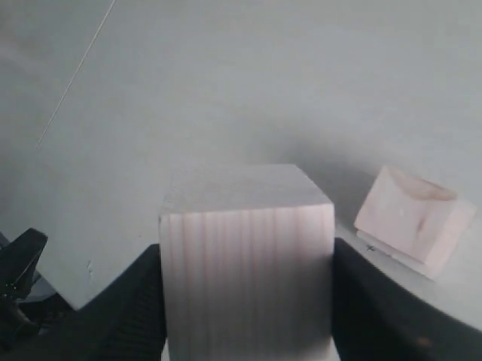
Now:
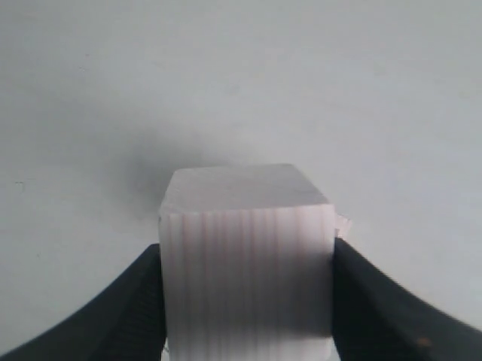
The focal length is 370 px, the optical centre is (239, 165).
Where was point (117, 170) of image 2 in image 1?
[280, 164]
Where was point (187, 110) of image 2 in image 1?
[340, 122]
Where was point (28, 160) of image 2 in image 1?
[219, 153]
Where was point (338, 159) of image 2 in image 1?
[473, 169]
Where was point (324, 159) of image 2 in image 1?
[459, 167]
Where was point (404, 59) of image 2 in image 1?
out of view
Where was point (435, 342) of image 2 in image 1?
on the gripper
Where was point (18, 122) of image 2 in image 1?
[216, 127]
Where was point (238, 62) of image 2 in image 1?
[386, 87]
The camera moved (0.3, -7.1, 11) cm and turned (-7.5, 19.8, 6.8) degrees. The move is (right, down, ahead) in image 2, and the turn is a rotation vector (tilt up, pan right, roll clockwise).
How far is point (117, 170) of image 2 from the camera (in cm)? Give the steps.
Match in image 1: (280, 164)
Lens distortion: small
With the camera's turn undone = (280, 164) rotated by (7.5, -19.8, -6.8) degrees = (147, 117)
Parallax in y = 117 - 170 = -53 px
Pixels from centre = 117 - 165 = -48 px
Depth = (focal length * move down - pixels from centre * move ahead) / parallax = (370 * (-7.1) - (-48) * 11) / (-53) = (-2627 - (-528)) / (-53) = -2099 / (-53) = 39.6 cm
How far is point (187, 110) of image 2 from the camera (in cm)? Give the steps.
Match in image 1: (340, 122)
Lens distortion: small
With the camera's turn undone = (340, 122) rotated by (7.5, -19.8, -6.8) degrees = (202, 69)
Parallax in y = 69 - 110 = -41 px
Pixels from centre = 69 - 165 = -96 px
Depth = (focal length * move down - pixels from centre * move ahead) / parallax = (370 * (-7.1) - (-96) * 11) / (-41) = (-2627 - (-1056)) / (-41) = -1571 / (-41) = 38.3 cm
